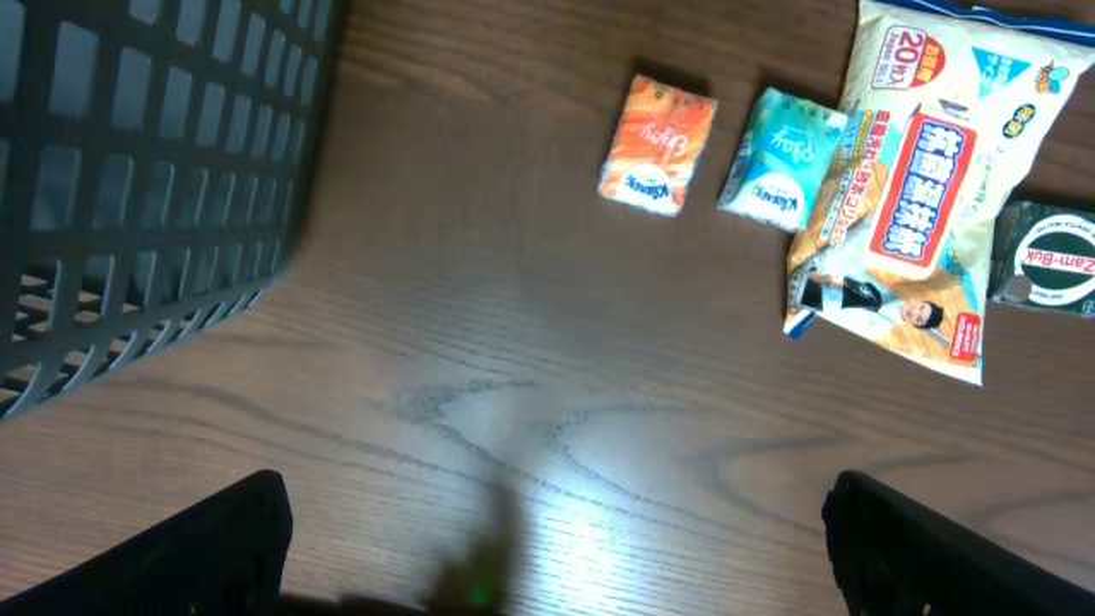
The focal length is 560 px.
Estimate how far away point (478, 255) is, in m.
0.377
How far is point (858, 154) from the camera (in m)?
0.323
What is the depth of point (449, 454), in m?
0.396
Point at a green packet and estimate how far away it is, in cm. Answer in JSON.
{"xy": [1044, 250], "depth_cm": 33.6}
